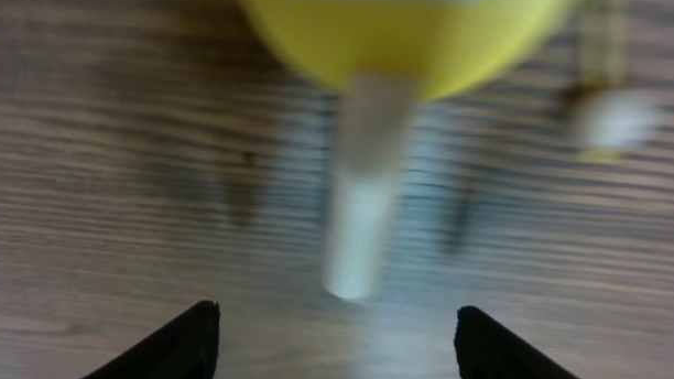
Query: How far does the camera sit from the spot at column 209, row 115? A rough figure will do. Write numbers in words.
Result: eighty-one millimetres
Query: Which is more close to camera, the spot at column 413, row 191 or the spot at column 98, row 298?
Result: the spot at column 413, row 191
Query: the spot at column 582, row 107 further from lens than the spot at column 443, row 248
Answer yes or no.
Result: no
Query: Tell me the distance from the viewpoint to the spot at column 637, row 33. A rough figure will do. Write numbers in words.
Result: sixty-one millimetres
